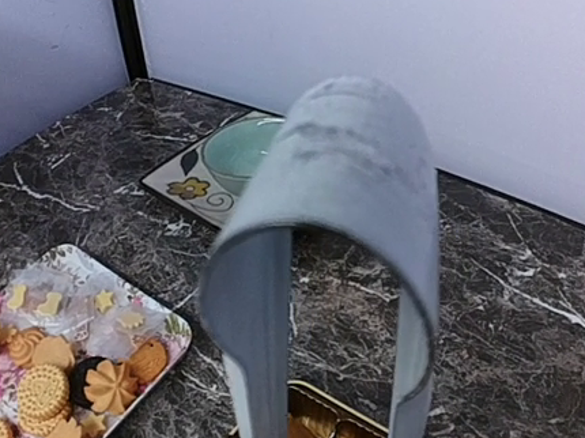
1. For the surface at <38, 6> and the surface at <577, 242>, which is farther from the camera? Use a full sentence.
Seen from the camera, of the surface at <38, 6> and the surface at <577, 242> the further one is the surface at <38, 6>.
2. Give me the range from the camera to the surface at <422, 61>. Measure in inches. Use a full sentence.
In this image, the depth of the surface at <422, 61> is roughly 19.9 inches.
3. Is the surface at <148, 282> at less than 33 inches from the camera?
Yes.
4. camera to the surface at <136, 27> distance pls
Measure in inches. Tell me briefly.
The surface at <136, 27> is at a depth of 31.8 inches.
